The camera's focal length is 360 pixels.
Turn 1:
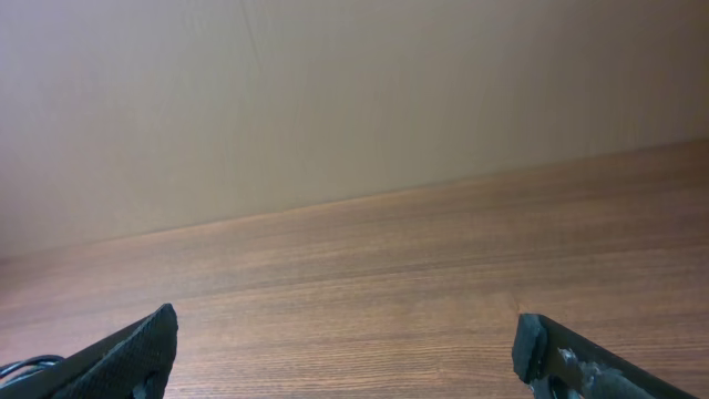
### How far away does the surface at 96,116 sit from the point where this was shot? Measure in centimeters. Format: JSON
{"value_cm": 64.0}

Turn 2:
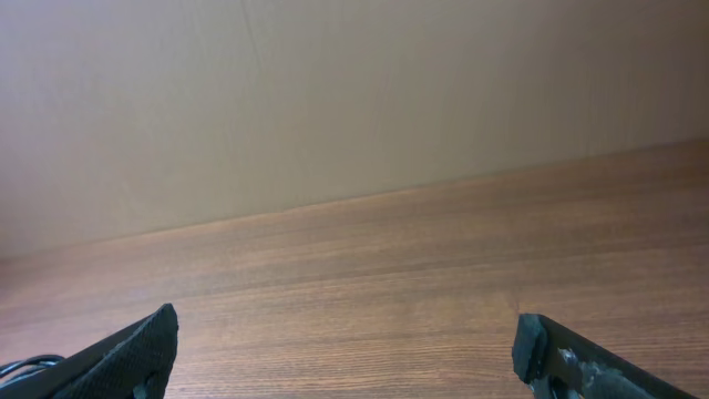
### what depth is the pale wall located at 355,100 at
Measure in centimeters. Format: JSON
{"value_cm": 57.3}

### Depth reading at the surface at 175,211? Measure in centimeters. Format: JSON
{"value_cm": 70.7}

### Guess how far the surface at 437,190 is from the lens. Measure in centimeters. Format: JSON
{"value_cm": 59.3}

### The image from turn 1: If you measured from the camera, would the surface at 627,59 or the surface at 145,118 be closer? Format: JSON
{"value": "surface at 627,59"}

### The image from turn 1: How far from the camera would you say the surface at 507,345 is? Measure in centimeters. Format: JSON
{"value_cm": 29.7}

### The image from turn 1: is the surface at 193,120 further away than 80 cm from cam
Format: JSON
{"value": false}

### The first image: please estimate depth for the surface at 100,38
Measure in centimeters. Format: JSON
{"value_cm": 57.8}

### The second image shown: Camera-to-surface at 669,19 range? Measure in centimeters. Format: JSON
{"value_cm": 47.7}

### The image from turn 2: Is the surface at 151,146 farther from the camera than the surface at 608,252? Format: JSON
{"value": true}

